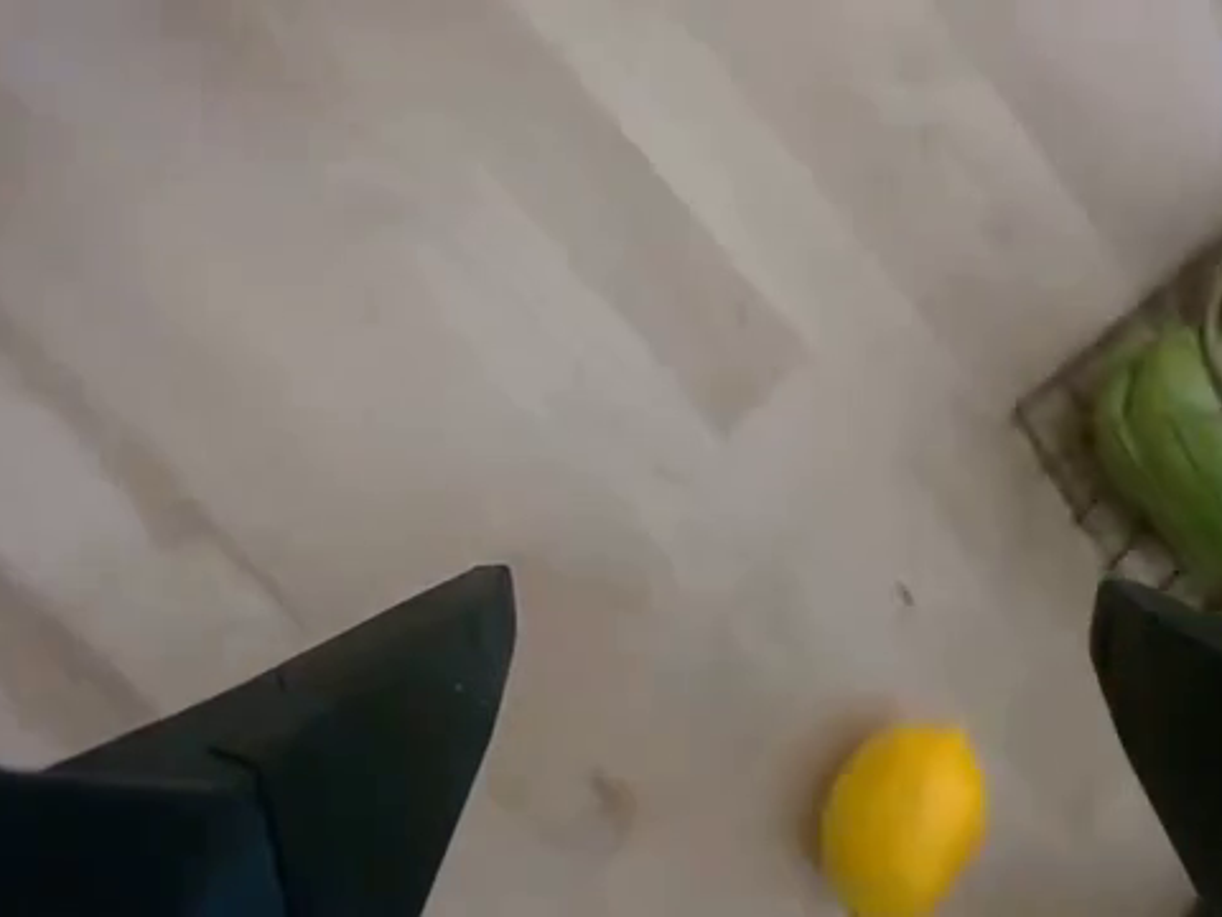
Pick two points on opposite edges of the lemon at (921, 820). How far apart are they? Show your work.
Real span: about 5.5 cm
Edges: (823, 820), (983, 820)
Span in the image = 983 - 823 = 160 px
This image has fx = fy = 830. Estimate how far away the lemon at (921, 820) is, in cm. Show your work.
Depth = focal length * real span / span in the image = 830 * 5.5 / 160 = 28.5 cm
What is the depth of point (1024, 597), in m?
0.339
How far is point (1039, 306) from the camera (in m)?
0.349
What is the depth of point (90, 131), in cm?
24.9
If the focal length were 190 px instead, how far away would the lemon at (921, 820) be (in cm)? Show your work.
Depth = focal length * real span / span in the image = 190 * 5.5 / 160 = 6.5 cm
